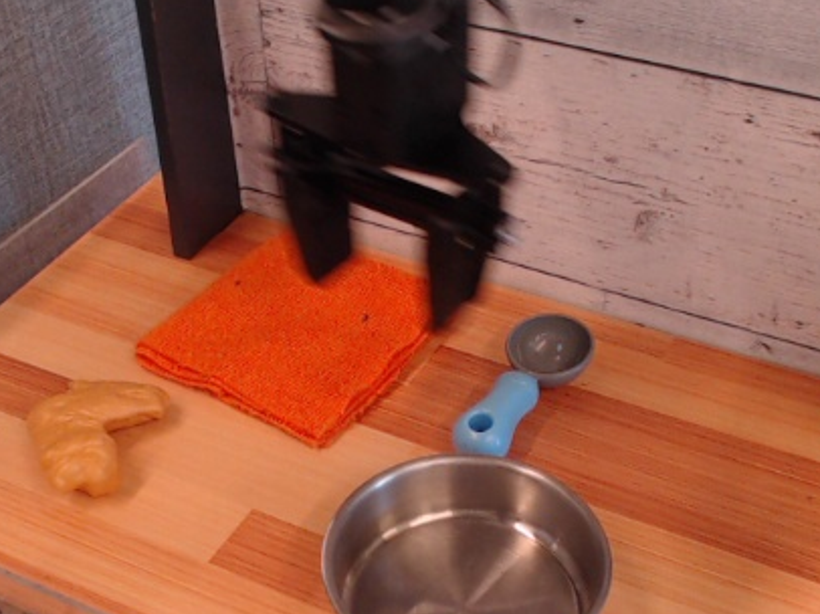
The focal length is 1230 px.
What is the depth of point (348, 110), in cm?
41.2
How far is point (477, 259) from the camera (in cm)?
45.0
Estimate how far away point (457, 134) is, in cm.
42.5
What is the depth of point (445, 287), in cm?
43.5
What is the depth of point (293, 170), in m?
0.44
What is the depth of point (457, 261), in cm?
42.4
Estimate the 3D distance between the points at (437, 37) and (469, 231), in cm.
6.4
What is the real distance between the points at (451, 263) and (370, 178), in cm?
4.6
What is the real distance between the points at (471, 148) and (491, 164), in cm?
1.2
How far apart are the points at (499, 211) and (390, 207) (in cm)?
4.5
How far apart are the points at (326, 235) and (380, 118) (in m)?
0.07
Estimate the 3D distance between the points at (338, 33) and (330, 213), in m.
0.09
